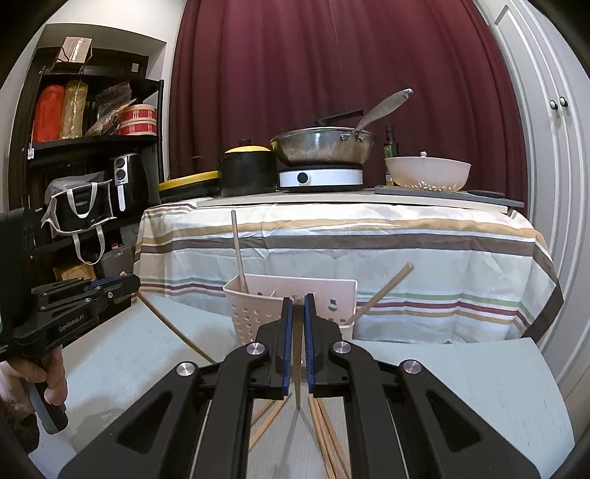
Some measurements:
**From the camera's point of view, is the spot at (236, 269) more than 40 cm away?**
Yes

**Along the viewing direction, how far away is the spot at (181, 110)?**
98.0 cm

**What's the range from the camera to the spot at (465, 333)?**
37.6 cm

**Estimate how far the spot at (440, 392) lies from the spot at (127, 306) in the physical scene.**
110.9 cm

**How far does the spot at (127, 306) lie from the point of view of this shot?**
78.3 cm

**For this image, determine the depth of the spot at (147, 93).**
83.1 cm

